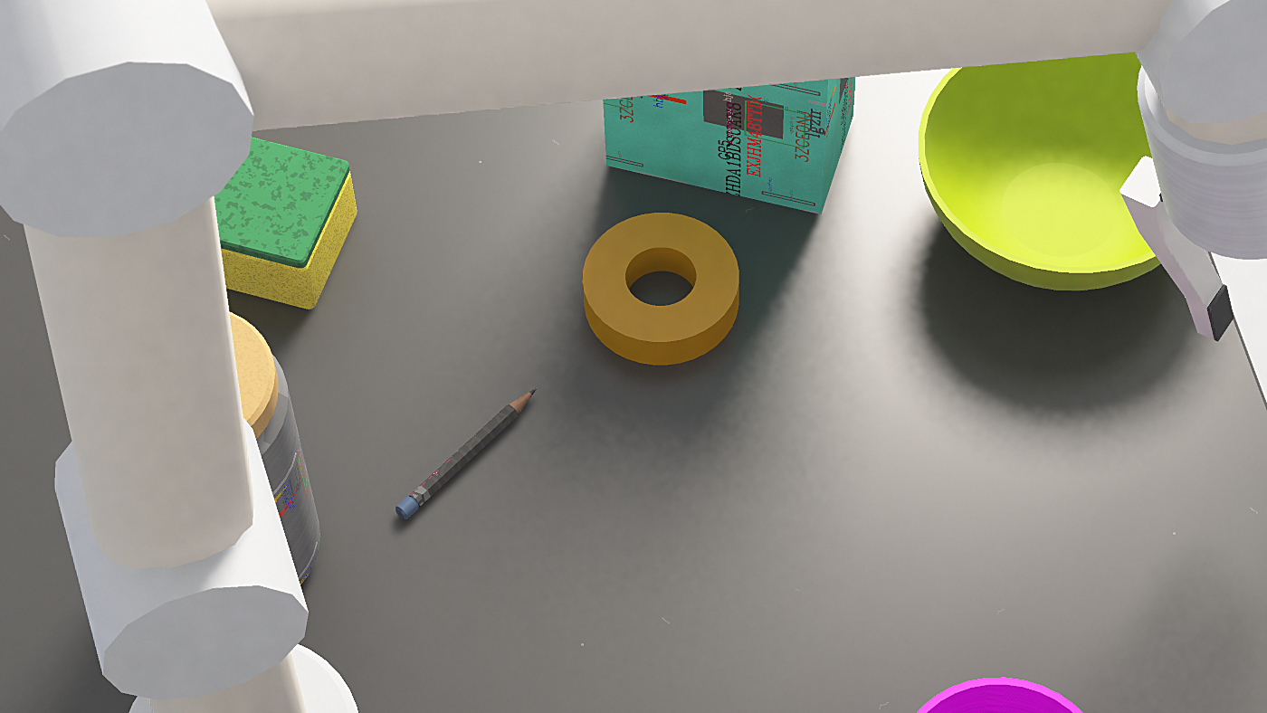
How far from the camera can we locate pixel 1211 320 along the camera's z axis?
121.7 cm

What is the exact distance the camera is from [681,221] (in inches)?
52.87

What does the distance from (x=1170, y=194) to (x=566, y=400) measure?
1.113ft

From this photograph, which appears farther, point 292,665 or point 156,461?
point 292,665

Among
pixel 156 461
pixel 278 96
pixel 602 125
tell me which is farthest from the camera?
pixel 602 125

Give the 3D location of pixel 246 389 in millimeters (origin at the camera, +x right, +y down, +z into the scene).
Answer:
(-152, 13, 1158)

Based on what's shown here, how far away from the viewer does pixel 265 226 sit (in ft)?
4.336

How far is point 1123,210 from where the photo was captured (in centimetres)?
135.8

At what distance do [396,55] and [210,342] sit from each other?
0.448 ft

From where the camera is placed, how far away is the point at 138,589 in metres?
1.014

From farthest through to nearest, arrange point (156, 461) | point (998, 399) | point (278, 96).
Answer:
point (998, 399), point (156, 461), point (278, 96)

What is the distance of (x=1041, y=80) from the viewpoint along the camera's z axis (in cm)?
137.1

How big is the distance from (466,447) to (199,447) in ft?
1.117

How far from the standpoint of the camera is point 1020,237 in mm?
1352

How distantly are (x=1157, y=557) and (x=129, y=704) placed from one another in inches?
17.34

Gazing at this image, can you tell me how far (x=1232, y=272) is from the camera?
7.538 ft

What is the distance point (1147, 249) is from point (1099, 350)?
0.053m

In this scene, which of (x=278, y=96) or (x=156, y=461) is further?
(x=156, y=461)

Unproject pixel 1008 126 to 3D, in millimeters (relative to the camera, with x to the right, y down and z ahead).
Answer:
(175, -107, 1375)

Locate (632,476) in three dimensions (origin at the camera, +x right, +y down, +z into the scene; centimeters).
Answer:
(-0.1, 5.2, 129.3)

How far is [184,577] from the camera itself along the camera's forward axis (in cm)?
101.1
